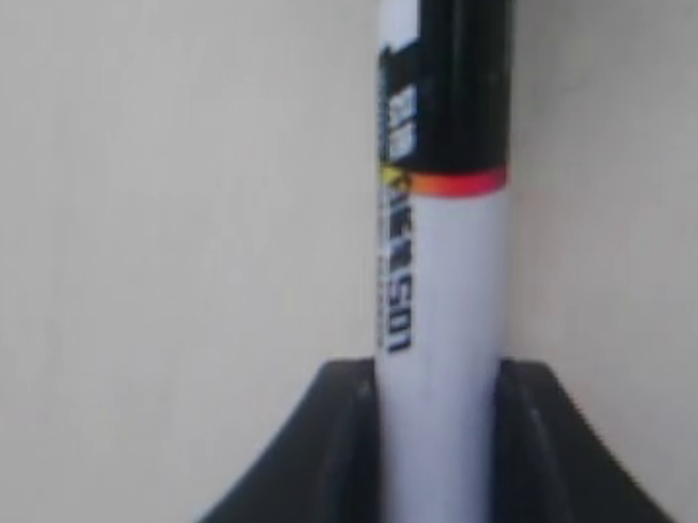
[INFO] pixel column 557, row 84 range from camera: 0.112 m
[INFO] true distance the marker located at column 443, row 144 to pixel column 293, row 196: 0.053 m
